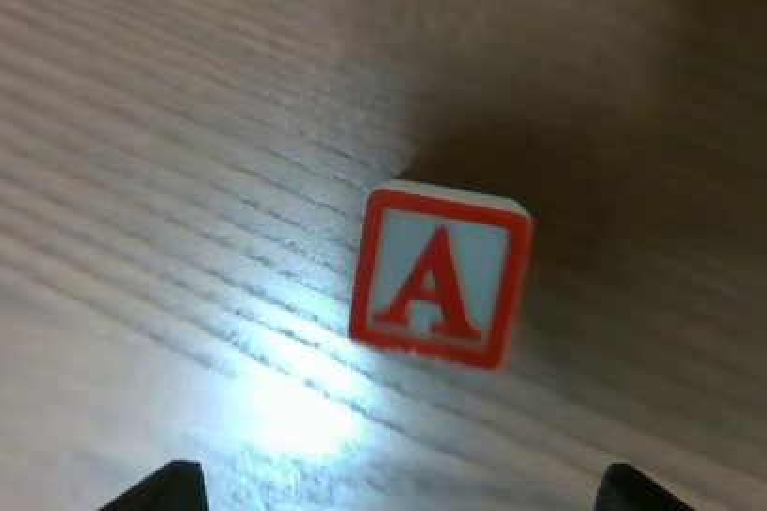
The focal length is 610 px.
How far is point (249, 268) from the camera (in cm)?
14.4
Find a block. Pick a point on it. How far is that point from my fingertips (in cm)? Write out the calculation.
Where the fingertips would meet: pixel (389, 495), depth: about 9.5 cm
Block: pixel (447, 238), depth: about 10.7 cm
Ahead = object depth - fingertip depth = 10.7 - 9.5 = 1.2 cm
Right of the fingertips: about 1.0 cm
Down from the fingertips: about -4.1 cm
Distance = sqrt(ahead^2 + right^2 + down^2) = sqrt(1.2^2 + 1.0^2 + (-4.1)^2) = 4.4 cm
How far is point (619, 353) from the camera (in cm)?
13.8
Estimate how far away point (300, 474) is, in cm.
15.4
